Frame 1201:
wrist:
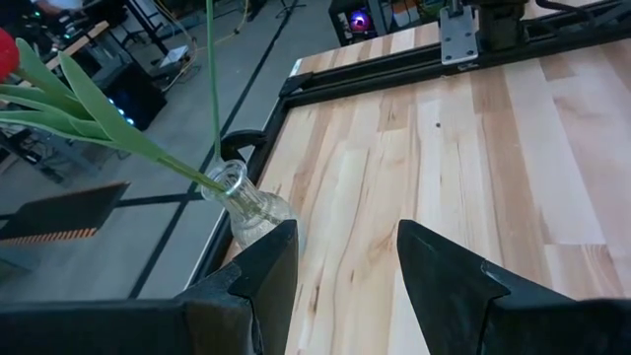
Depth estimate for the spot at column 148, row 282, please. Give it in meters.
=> 1.72 m
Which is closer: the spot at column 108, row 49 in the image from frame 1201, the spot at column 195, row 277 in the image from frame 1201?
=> the spot at column 195, row 277 in the image from frame 1201
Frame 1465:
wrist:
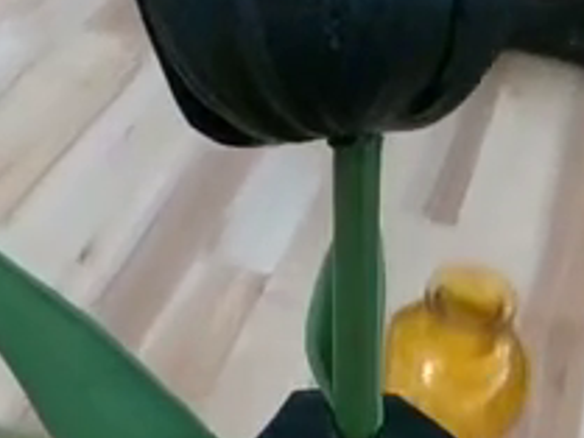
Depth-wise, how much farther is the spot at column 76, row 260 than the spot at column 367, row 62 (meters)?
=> 0.42 m
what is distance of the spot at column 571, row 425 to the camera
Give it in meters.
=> 0.45 m
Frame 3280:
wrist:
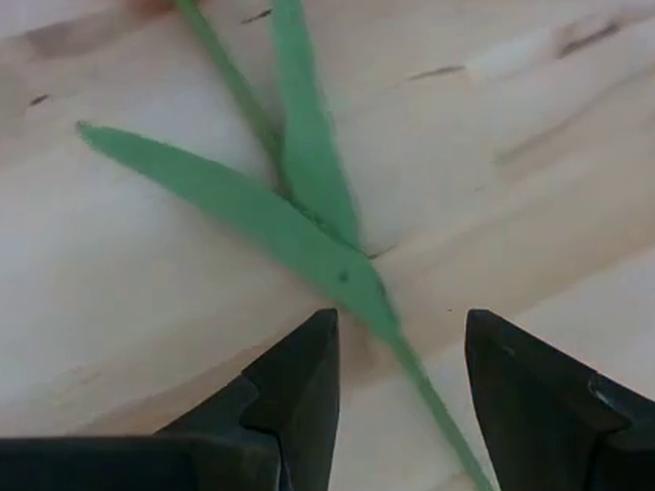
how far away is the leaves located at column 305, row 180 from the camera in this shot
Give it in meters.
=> 0.14 m
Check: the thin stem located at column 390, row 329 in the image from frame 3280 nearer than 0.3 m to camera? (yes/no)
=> yes
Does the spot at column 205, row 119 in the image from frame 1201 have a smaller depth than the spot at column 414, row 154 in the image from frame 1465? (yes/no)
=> no
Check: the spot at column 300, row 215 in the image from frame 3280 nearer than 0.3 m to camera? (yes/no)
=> yes
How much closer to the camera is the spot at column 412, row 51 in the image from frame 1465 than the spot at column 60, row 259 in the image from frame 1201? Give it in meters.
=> 2.12 m
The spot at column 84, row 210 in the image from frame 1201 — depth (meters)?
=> 2.55 m
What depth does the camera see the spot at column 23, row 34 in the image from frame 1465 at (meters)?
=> 0.67 m
